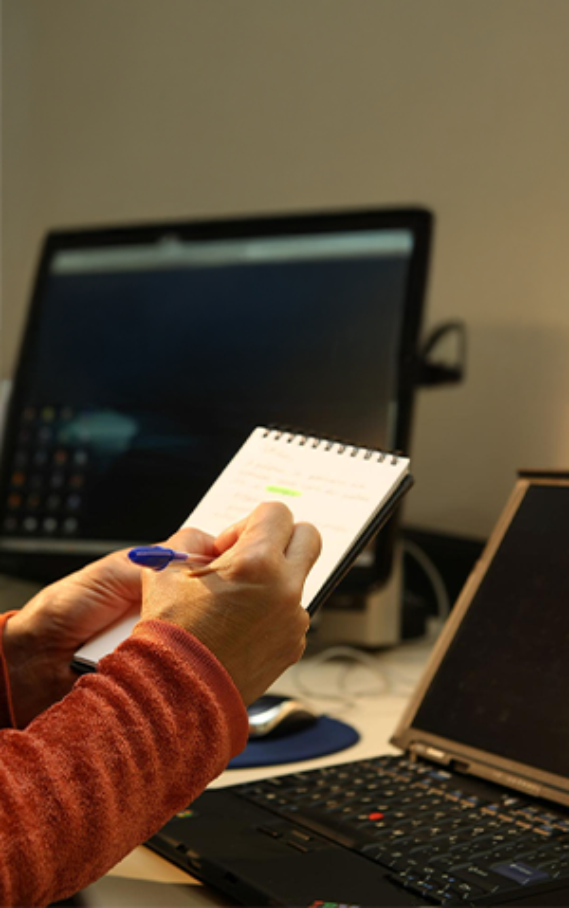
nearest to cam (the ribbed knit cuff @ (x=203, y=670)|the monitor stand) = the ribbed knit cuff
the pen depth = 0.95 meters
